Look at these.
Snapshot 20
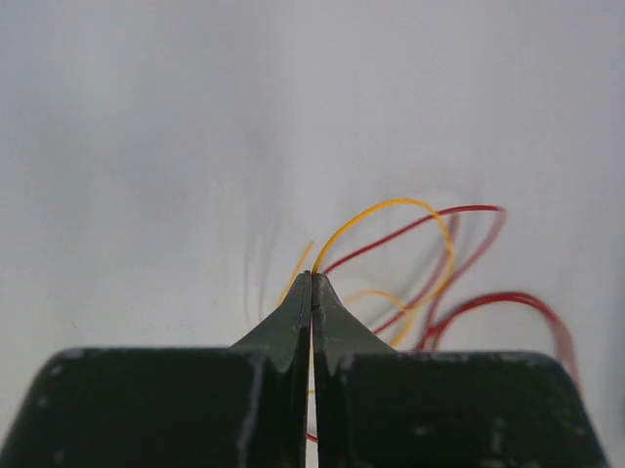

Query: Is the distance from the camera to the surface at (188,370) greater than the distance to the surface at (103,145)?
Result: Nope.
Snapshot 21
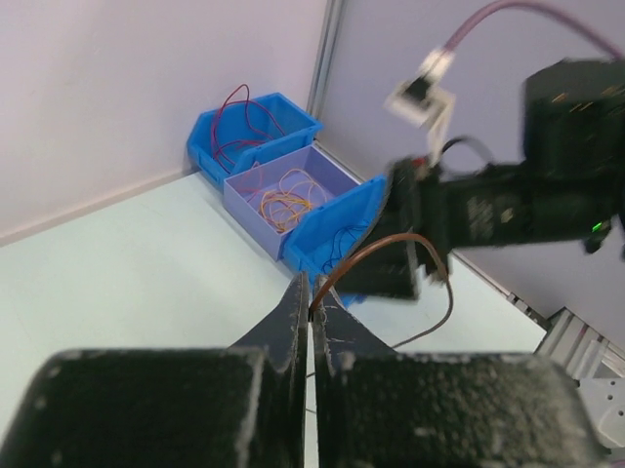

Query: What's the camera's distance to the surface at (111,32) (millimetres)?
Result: Approx. 553 mm.
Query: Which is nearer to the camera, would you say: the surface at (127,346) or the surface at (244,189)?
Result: The surface at (127,346).
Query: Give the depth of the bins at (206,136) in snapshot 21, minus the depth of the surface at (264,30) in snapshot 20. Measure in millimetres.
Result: 562 mm.
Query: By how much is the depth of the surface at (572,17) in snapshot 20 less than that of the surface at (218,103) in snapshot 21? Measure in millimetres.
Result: 487 mm.
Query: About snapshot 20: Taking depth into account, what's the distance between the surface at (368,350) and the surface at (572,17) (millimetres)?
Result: Approx. 342 mm.
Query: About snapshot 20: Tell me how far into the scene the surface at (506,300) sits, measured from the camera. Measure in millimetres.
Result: Approx. 307 mm.
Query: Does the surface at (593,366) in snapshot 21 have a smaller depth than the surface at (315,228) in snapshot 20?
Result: Nope.
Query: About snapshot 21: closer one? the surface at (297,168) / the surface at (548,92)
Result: The surface at (548,92).
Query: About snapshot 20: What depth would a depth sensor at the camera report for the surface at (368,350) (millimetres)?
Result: Approx. 78 mm.
